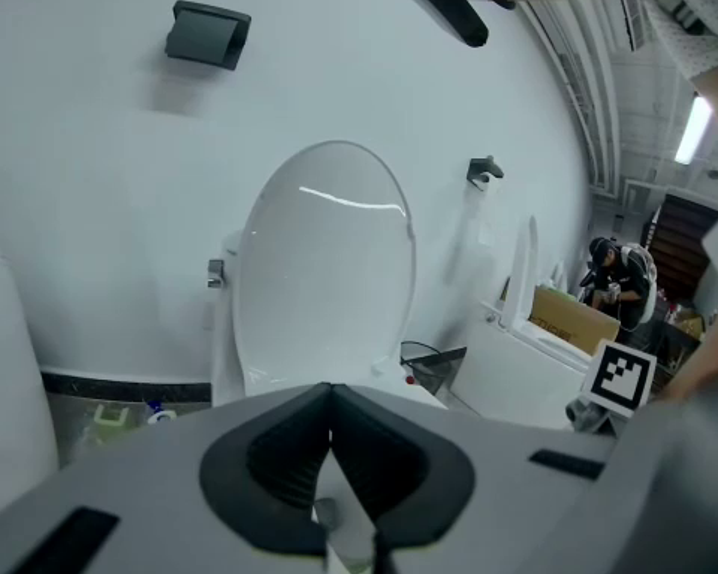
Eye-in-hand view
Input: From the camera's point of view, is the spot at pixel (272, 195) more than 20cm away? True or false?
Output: true
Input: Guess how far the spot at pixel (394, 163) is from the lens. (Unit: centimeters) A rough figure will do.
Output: 70cm
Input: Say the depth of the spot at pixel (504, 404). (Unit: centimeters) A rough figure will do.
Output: 95cm
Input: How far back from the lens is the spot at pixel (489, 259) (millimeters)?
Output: 1281mm
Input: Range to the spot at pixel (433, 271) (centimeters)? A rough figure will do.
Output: 101cm
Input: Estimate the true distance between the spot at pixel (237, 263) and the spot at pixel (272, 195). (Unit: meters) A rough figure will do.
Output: 0.11m
